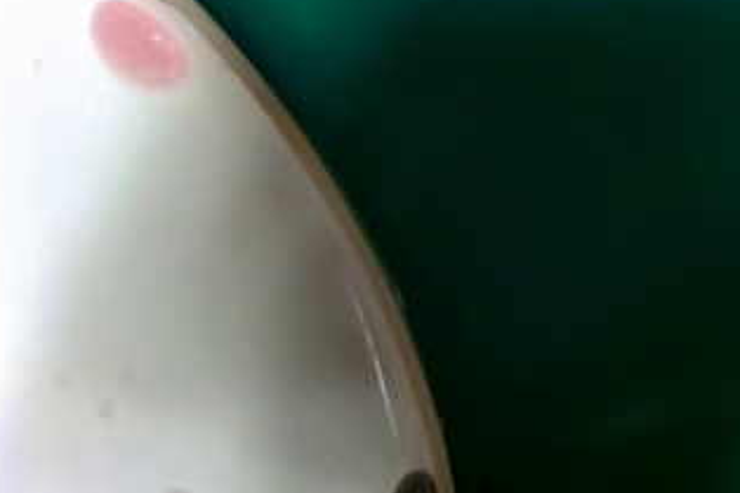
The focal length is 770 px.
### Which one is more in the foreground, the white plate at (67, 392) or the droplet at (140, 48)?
droplet

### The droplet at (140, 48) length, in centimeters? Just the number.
1.5

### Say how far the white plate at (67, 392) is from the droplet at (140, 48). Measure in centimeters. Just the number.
5.8

